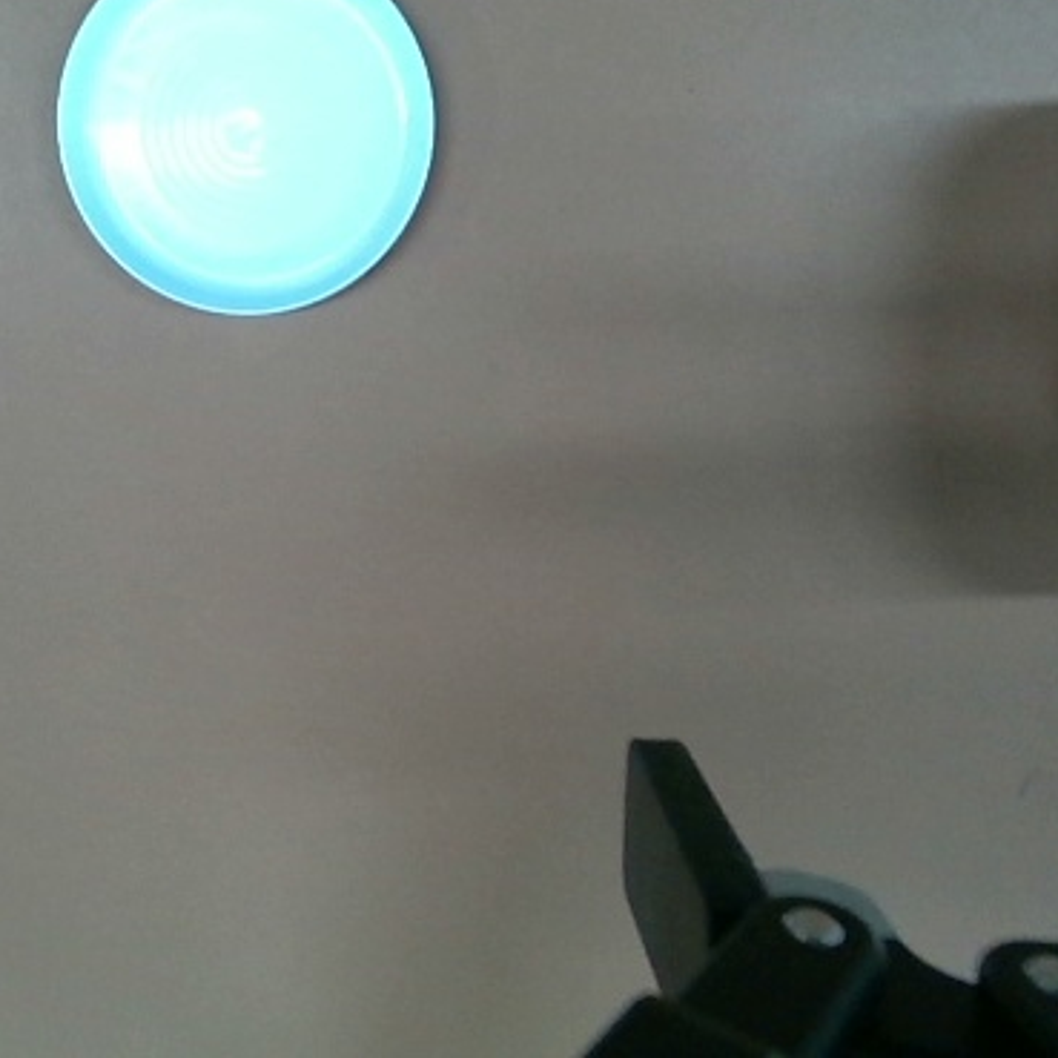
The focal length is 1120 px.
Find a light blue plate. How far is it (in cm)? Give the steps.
Position in the image: (248, 98)
Edge pixels: (58, 121), (431, 121)
Apparent size = 431 − 58 = 373 px
True size ≈ 18.4 cm
Distance = focal length × true size ÷ apparent size = 1120 × 18.4 ÷ 373 = 55.2 cm
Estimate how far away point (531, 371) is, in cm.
57.7
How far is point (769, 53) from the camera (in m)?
0.550
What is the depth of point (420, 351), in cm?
57.6
